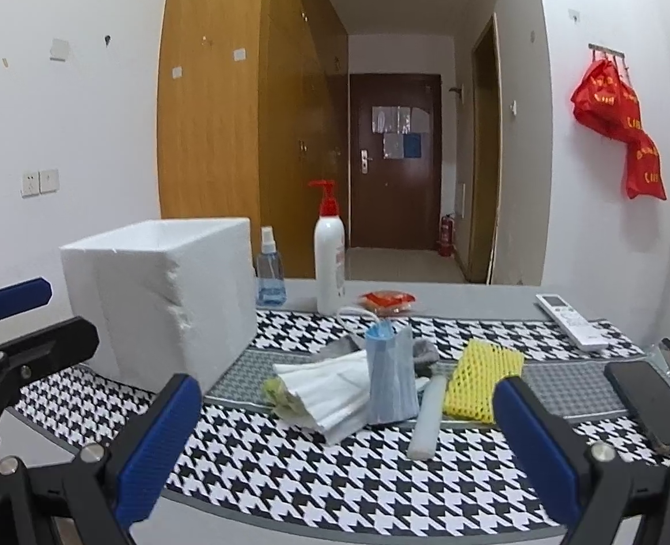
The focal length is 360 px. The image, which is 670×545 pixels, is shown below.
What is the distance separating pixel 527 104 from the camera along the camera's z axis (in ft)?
4.622

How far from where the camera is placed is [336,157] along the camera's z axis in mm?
3258

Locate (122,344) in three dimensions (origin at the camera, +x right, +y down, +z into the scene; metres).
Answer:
(-0.226, 0.075, 0.322)

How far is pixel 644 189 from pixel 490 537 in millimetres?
1574

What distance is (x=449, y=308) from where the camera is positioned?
0.554 metres

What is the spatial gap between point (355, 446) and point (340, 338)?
174 millimetres

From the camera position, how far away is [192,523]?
0.188 meters

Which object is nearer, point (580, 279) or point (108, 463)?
point (108, 463)

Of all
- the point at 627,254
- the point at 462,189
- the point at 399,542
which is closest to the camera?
the point at 399,542

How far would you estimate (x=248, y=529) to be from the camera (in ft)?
0.625

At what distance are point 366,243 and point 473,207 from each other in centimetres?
161.2

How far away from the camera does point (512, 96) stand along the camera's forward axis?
5.296 ft

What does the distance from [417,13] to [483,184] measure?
1909 mm

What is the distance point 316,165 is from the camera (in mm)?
2580

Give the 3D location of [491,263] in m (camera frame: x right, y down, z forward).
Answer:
(1.043, -0.063, 2.204)

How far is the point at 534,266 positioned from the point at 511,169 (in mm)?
646

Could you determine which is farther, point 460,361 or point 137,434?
point 460,361

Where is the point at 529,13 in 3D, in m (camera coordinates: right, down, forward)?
(0.907, -1.232, 1.141)

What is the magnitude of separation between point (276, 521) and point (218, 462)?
0.079m

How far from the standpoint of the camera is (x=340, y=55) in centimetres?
316.4

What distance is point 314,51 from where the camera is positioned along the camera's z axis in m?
2.230

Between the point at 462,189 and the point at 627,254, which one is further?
the point at 462,189

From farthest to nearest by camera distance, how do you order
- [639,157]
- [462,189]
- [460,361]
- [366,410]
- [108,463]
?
[462,189] > [639,157] > [460,361] > [366,410] > [108,463]
